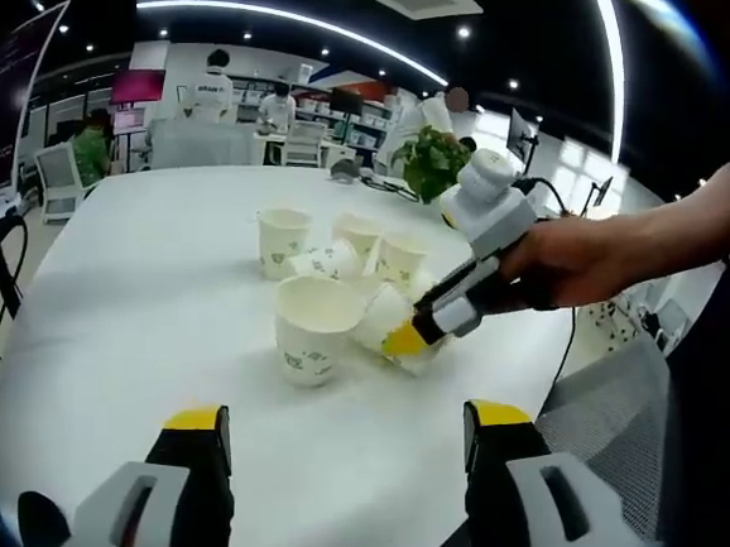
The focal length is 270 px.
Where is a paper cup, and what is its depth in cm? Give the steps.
Pixel: (320, 308)
Edges: (319, 277), (319, 384)
Size in the image = 384 - 277 = 107 px
True size ≈ 9.8 cm
Depth = focal length × true size / size in the image = 270 × 9.8 / 107 = 24.7 cm
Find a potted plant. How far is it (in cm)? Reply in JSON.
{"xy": [432, 157], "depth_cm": 72.2}
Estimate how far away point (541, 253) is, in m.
0.16
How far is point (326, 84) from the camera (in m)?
4.69
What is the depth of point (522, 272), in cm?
17.6
